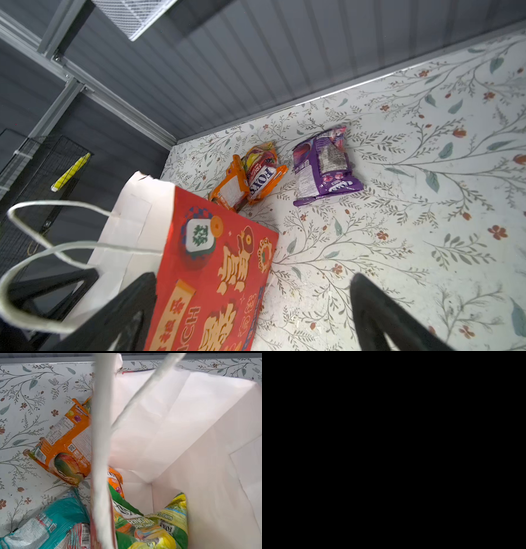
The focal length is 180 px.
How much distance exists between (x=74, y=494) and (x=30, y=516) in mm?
88

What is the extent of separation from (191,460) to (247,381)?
0.353 ft

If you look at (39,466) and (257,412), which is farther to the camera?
(39,466)

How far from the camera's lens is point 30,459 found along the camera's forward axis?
370 mm

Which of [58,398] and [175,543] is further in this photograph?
[58,398]

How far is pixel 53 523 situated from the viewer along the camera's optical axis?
0.285 m

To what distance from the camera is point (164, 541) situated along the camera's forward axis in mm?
199

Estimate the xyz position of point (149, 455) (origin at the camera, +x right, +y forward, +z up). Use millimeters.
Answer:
(27, 280, -8)

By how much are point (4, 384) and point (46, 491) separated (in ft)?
0.890

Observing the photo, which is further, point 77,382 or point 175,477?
point 77,382

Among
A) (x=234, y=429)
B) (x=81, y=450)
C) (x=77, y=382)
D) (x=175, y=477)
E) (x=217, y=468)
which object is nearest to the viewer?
(x=234, y=429)

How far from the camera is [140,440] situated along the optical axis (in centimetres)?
24.3

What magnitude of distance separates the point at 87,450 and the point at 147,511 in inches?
6.36

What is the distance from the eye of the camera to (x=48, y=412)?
1.398 ft

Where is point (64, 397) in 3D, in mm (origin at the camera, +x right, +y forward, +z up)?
(-162, 452, 119)

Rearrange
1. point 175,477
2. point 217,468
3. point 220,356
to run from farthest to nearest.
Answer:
point 220,356
point 175,477
point 217,468

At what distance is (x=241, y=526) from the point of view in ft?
0.606

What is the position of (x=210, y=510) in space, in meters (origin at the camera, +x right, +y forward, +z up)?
(0.095, 0.224, -0.068)

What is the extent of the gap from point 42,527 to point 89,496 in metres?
0.103

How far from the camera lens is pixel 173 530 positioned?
238mm

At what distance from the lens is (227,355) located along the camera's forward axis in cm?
64.0

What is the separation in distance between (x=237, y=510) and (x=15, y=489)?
363 millimetres

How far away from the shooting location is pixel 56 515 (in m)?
0.292
